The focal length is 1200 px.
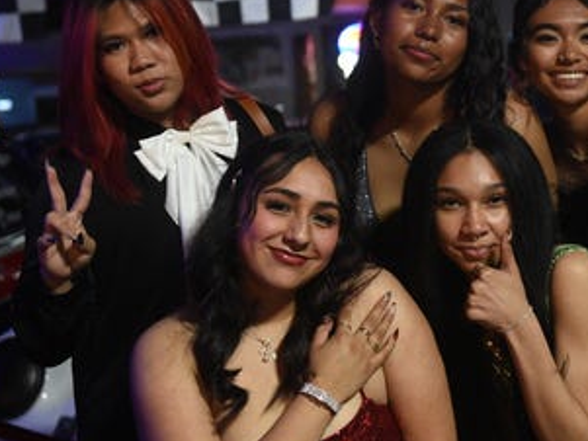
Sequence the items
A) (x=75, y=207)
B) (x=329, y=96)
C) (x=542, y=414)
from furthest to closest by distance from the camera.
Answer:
(x=329, y=96)
(x=75, y=207)
(x=542, y=414)

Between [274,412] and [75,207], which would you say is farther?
[75,207]

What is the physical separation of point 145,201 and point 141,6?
0.40m

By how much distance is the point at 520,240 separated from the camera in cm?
213

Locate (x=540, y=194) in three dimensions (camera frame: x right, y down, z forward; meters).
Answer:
(0.45, -0.05, 2.17)

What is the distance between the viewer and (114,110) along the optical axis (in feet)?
8.50

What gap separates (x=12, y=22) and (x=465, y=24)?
4593 mm

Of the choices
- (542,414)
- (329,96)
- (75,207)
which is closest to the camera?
(542,414)

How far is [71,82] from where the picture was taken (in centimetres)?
253

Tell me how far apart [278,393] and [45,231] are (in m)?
0.61

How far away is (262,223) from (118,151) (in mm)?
527

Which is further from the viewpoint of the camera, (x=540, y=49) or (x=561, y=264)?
(x=540, y=49)

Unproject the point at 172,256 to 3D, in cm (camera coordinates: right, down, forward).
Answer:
(-25, 7, 251)

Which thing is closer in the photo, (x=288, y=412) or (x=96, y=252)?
(x=288, y=412)

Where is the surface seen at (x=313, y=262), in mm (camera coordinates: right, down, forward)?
(35, 74, 2132)

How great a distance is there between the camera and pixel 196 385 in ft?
6.75

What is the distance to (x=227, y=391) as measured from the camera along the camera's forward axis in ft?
6.73

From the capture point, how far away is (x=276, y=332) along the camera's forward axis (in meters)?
2.16

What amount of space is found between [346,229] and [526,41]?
2.61 ft

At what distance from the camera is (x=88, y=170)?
2.51m

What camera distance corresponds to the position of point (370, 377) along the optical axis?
2.06 meters

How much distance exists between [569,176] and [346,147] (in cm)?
55

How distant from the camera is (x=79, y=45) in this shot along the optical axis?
251 centimetres
